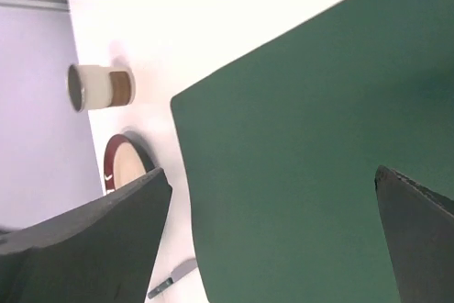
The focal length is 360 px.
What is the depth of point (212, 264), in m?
0.49
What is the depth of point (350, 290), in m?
0.33
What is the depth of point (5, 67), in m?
0.73
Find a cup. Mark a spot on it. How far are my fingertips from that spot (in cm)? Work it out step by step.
Where the fingertips would meet: at (272, 174), depth ≈ 14.9 cm
Cup: at (96, 86), depth ≈ 54.0 cm
Forward = object depth - fingertip depth = 54.0 - 14.9 = 39.1 cm
Right of the fingertips ≈ -27.1 cm
Down from the fingertips ≈ -8.7 cm
Straight-line distance = √(forward² + right² + down²) = √(39.1² + (-27.1)² + (-8.7)²) = 48.4 cm
